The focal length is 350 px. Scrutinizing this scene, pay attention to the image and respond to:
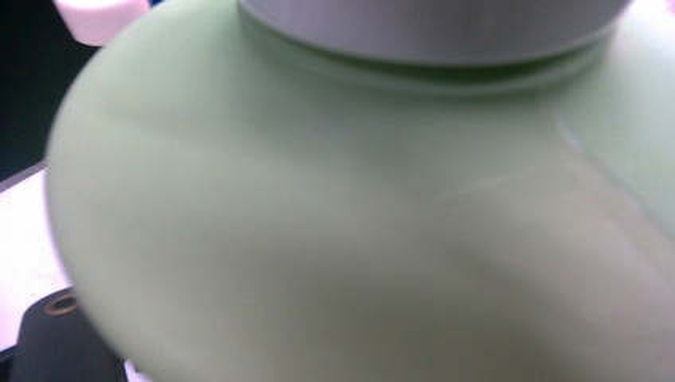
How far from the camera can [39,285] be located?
0.312 m

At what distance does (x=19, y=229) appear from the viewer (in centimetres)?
35.2

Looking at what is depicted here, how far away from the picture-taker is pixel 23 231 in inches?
13.77

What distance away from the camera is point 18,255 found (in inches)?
13.07
